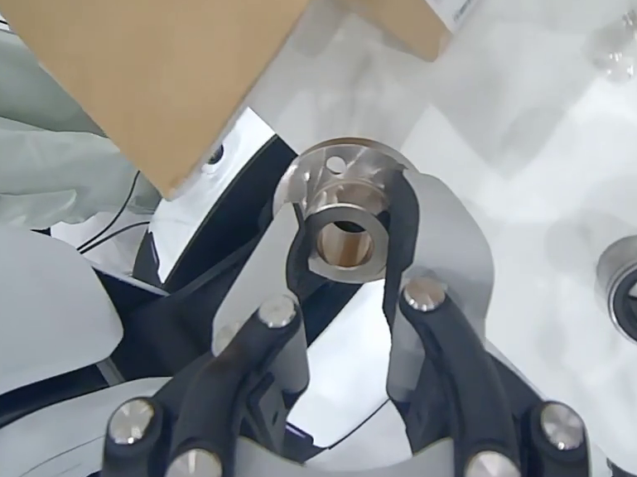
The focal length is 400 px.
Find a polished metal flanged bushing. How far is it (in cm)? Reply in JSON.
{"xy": [338, 183], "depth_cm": 12.7}
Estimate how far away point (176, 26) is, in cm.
18.8
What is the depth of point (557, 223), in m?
0.279
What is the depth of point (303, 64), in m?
0.364
